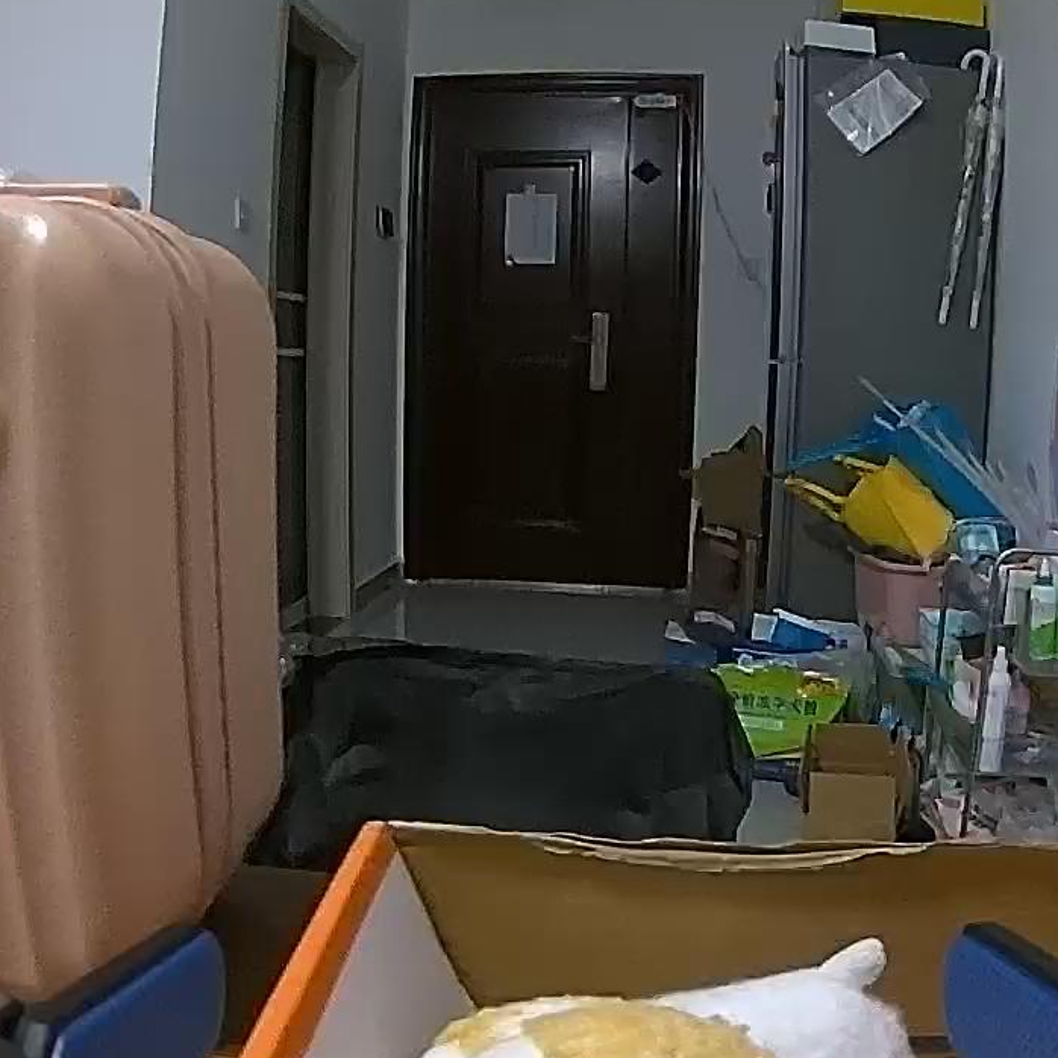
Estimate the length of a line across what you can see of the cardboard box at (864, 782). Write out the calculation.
True size ~ 20.1 cm
Edges: (801, 781), (910, 783)
Apparent size = sqrt((910 - 801)**2 + (783 - 781)**2) = 109 px
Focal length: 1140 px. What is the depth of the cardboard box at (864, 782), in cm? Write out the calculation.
Distance = focal length * true size / apparent size = 1140 * 20.1 / 109 = 210.2 cm
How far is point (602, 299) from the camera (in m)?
4.418
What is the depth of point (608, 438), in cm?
456.4
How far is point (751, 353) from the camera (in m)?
4.425
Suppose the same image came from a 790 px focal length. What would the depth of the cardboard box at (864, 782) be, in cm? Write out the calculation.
Distance = focal length * true size / apparent size = 790 * 20.1 / 109 = 145.7 cm
